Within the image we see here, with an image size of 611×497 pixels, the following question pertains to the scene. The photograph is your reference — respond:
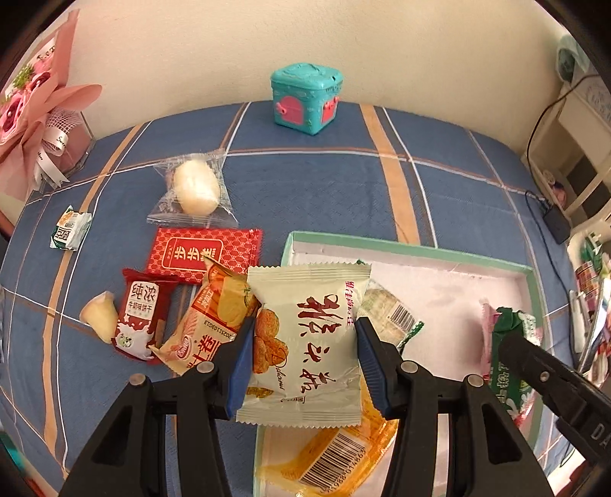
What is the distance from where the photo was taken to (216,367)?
7.5 cm

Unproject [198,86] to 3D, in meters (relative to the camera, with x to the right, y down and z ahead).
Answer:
(-0.197, -0.327, 0.314)

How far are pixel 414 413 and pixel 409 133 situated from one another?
374 mm

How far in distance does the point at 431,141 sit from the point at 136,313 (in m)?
0.44

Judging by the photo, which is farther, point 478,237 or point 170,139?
point 170,139

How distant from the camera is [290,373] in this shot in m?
0.10

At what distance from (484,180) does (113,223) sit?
530mm

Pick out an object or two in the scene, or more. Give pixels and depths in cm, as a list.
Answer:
- cloth (305,190): 23.7 cm
- cream packet (305,344): 10.3 cm

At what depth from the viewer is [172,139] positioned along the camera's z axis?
282 mm

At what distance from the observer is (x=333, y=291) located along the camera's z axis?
0.363 ft

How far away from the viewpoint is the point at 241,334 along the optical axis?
9.8 cm

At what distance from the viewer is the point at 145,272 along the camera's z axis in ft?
0.61

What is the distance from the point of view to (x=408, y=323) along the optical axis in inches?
6.45

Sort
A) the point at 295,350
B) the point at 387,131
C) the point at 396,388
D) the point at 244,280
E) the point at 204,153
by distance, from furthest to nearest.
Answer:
the point at 387,131
the point at 204,153
the point at 244,280
the point at 295,350
the point at 396,388

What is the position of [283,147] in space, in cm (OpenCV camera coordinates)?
(-2.7, -14.4, 26.8)

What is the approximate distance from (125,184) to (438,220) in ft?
1.33

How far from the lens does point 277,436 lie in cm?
14.1

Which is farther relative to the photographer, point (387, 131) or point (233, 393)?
point (387, 131)
